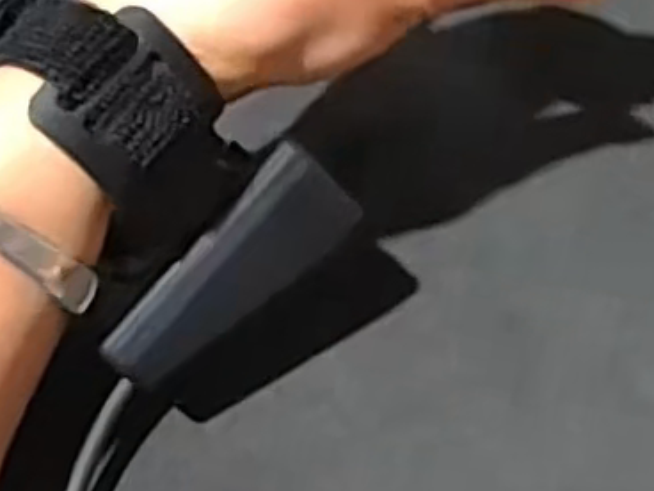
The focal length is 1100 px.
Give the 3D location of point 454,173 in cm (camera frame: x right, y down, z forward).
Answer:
(4.0, -2.3, 34.8)

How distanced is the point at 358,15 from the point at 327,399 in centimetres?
10.3

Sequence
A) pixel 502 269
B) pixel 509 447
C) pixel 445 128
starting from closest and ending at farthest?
pixel 509 447
pixel 502 269
pixel 445 128

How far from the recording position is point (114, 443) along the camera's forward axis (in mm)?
272

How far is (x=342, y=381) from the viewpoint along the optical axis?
11.76 inches

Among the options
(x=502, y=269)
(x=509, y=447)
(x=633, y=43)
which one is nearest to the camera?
(x=509, y=447)

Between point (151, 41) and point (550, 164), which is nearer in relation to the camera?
point (151, 41)

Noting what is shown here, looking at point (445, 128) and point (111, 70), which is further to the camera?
point (445, 128)

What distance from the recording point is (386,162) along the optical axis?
1.141 ft

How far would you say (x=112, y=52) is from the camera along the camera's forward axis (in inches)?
9.10

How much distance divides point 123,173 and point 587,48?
0.707 ft

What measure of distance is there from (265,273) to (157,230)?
1.11 inches

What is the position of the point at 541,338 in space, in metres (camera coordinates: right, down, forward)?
(0.060, 0.026, 0.309)

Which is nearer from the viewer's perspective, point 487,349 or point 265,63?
point 265,63

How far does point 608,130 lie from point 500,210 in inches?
2.20

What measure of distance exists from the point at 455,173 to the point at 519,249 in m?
0.035

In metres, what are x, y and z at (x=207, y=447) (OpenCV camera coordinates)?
(-0.030, 0.051, 0.283)

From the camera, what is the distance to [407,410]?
0.295 metres

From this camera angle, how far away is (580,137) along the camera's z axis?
363 millimetres

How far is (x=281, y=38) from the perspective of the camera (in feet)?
0.806

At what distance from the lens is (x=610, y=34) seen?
0.397 metres

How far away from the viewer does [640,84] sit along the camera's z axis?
1.245 ft

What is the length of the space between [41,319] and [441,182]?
0.479 feet
